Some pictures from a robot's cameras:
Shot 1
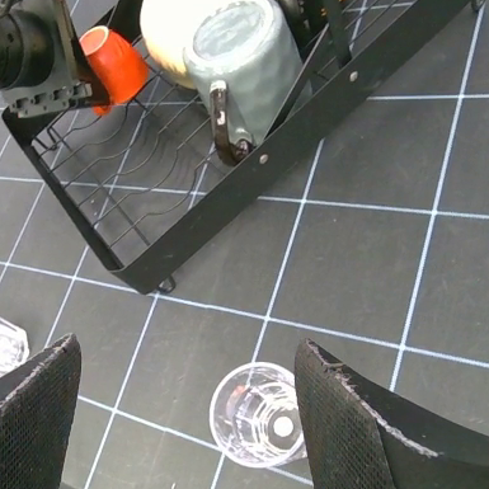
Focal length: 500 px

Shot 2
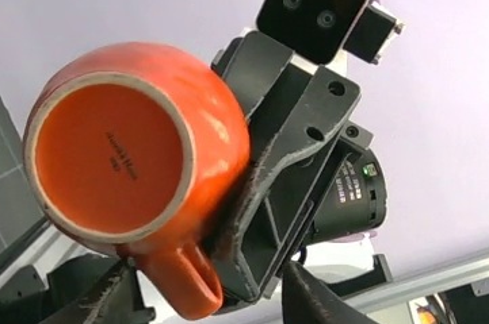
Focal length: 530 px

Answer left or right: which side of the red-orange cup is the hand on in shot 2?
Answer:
Right.
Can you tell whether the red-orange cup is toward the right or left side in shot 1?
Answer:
Left.
